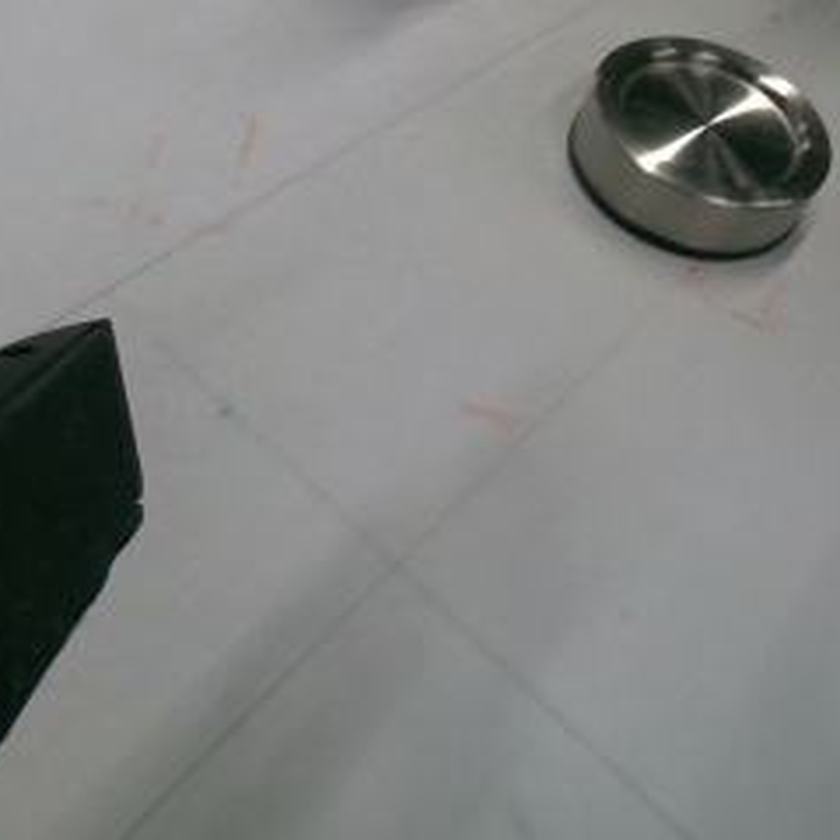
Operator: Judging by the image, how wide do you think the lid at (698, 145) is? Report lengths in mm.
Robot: 66
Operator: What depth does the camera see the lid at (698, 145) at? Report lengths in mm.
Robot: 208
